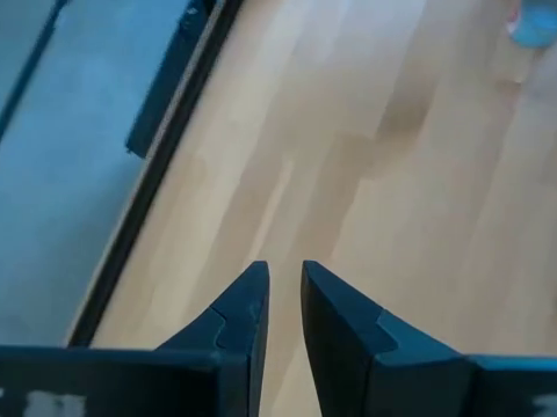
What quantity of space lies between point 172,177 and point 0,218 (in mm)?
1326

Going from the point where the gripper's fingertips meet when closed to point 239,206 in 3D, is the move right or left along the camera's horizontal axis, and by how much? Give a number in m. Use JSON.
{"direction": "left", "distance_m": 0.052}

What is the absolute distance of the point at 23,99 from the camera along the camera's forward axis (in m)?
1.503

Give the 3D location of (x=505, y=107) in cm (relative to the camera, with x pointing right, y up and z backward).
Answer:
(26.9, 12.1, -46.9)

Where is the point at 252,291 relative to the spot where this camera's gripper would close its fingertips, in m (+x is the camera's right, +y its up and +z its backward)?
(-0.007, 0.002, 0.027)

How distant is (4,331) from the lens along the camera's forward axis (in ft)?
4.268

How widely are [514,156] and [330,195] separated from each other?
0.705 feet

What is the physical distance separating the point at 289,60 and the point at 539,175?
1.086ft

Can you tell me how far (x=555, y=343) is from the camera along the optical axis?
41.1 centimetres

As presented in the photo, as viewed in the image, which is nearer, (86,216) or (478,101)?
(478,101)

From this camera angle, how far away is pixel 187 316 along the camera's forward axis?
455 millimetres

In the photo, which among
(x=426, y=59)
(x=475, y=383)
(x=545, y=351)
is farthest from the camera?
(x=426, y=59)

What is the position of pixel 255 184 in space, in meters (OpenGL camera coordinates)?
(-0.030, 0.030, -0.481)

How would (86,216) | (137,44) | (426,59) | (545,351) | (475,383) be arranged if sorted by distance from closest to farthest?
1. (475,383)
2. (545,351)
3. (426,59)
4. (86,216)
5. (137,44)

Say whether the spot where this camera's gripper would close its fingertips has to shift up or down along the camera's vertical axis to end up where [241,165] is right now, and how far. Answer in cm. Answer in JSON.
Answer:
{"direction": "up", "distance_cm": 7.7}

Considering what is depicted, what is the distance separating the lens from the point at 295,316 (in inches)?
17.43

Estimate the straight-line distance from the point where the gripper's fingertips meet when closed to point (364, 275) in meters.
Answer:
0.354

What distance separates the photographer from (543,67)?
0.475 metres

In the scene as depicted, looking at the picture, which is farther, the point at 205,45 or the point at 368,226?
the point at 205,45

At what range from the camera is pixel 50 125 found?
1460mm

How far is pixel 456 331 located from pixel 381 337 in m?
0.415

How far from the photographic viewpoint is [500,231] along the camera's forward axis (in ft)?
1.444

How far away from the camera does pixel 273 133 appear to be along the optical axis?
493 mm

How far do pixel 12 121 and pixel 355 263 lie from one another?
165.4 cm

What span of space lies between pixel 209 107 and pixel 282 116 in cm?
10.2

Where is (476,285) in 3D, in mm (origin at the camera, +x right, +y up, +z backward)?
(217, -85, -431)

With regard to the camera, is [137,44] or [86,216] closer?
[86,216]
